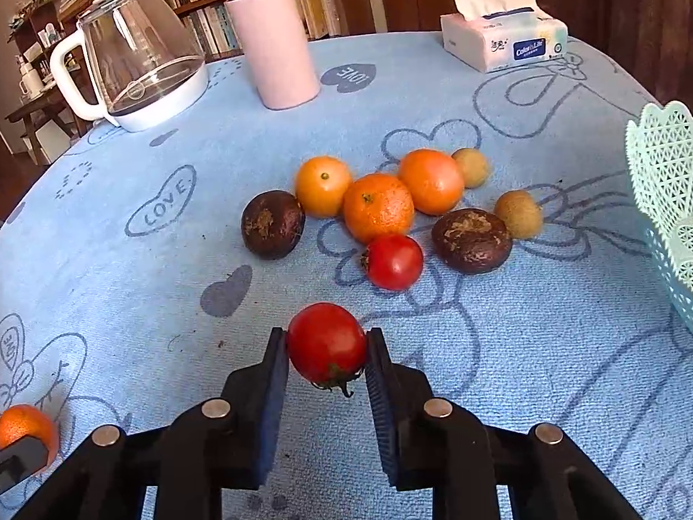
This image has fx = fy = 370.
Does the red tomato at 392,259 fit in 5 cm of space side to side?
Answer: Yes
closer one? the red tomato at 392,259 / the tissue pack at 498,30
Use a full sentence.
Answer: When the red tomato at 392,259 and the tissue pack at 498,30 are compared by distance to the camera, the closer is the red tomato.
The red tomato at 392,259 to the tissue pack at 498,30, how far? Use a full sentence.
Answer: The red tomato at 392,259 and the tissue pack at 498,30 sit about 29.2 cm from each other.
